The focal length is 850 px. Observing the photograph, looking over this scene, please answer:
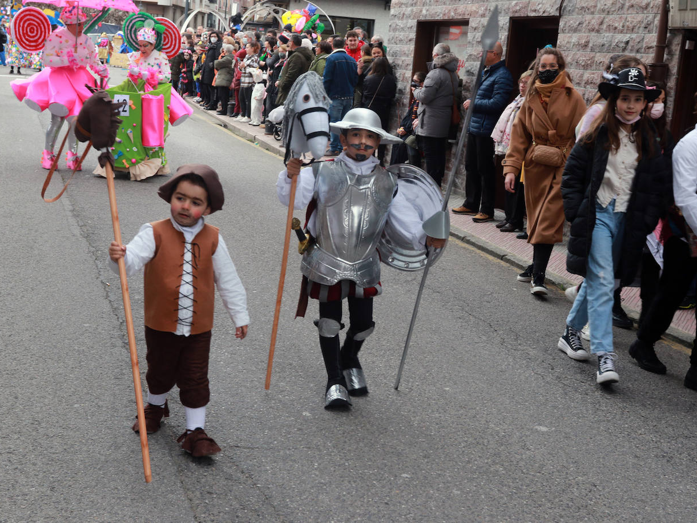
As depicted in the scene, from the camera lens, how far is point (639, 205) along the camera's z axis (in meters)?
5.28

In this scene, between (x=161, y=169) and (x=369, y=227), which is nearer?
(x=369, y=227)

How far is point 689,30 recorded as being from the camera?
819 centimetres

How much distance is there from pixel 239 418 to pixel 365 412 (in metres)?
0.69

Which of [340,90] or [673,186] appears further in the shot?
[340,90]

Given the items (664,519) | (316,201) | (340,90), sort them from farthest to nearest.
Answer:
(340,90) > (316,201) > (664,519)

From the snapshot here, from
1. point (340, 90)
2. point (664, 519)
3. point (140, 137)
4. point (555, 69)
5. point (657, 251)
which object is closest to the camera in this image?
point (664, 519)

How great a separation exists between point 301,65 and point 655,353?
10.7 metres

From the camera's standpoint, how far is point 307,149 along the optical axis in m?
4.47

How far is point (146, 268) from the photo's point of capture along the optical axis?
3.86 m

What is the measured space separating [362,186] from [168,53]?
8004 millimetres

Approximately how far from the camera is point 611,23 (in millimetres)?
9251

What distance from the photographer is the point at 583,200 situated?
17.9ft

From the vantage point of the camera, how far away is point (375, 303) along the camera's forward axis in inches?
264

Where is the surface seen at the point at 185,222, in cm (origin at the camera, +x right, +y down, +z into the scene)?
(-72, -17, 378)

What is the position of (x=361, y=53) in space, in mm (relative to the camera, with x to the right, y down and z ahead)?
(225, -3722, 15296)

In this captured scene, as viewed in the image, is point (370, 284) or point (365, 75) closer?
point (370, 284)

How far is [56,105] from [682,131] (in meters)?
7.28

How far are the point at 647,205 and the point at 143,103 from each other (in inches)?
309

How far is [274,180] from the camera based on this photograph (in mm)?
12381

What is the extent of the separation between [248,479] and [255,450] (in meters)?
0.29

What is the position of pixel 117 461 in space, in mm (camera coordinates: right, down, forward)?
(-1036, 894, 3826)

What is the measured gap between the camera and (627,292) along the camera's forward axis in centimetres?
759
